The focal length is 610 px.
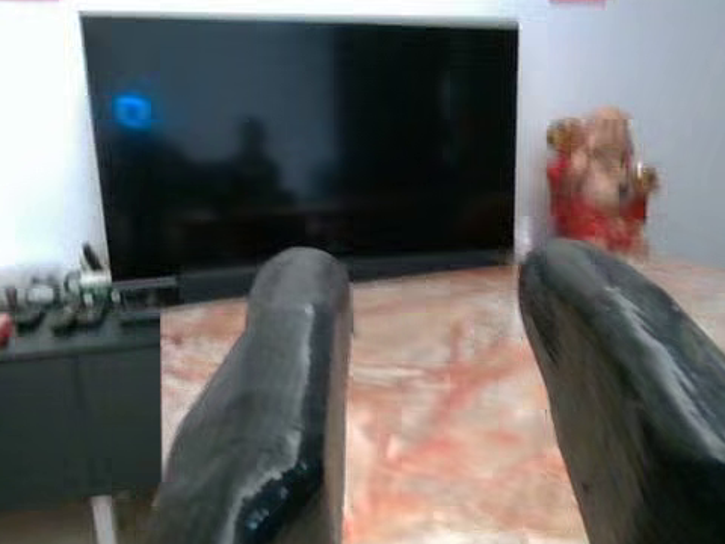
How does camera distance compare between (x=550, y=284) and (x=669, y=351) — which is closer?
(x=669, y=351)

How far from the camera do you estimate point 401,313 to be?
0.816m

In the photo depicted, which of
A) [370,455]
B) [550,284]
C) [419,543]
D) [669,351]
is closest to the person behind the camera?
[669,351]

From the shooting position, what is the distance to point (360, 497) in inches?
15.95

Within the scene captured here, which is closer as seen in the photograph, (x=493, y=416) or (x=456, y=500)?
(x=456, y=500)

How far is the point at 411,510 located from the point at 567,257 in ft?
1.121

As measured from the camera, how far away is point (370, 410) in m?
0.533

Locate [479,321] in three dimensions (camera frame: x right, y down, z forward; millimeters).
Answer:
(148, 62, 766)

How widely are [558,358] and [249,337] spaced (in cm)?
4.4

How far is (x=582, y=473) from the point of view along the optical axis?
81mm

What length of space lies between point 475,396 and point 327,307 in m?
0.497

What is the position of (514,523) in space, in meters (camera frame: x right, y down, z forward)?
(0.094, 0.156, 0.373)

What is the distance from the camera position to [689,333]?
0.222ft

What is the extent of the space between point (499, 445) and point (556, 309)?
0.410m

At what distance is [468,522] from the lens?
0.376 metres

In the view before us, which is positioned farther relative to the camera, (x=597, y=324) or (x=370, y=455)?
(x=370, y=455)

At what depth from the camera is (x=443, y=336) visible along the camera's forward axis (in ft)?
2.342

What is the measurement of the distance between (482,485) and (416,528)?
0.065 m

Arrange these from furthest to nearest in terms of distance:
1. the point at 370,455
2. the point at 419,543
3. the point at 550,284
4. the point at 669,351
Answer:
the point at 370,455, the point at 419,543, the point at 550,284, the point at 669,351

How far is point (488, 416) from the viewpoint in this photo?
51.2cm

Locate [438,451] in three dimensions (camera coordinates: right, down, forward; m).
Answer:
(0.058, 0.137, 0.461)

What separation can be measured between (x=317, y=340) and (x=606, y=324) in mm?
34

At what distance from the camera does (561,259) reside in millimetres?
87
